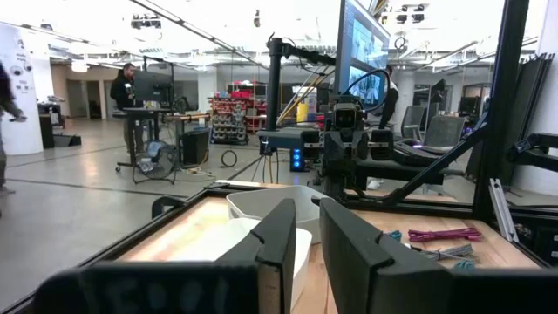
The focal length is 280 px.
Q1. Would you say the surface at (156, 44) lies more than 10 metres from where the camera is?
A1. no

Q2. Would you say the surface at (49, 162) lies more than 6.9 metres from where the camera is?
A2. no

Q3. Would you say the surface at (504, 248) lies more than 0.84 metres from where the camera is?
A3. no

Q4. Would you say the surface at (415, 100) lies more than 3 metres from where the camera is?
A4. yes

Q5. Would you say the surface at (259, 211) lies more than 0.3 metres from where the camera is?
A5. yes

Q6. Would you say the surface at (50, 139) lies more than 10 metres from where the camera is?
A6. no

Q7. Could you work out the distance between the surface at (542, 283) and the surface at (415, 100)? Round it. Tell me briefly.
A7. The 3D distance between the surface at (542, 283) and the surface at (415, 100) comes to 5.0 metres.

